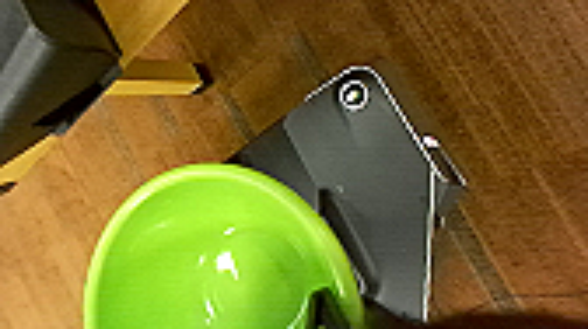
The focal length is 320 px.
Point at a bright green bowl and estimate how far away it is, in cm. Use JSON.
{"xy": [218, 250], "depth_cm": 16.7}
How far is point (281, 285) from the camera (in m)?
0.15
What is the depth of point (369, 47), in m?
0.85
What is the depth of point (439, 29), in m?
0.77
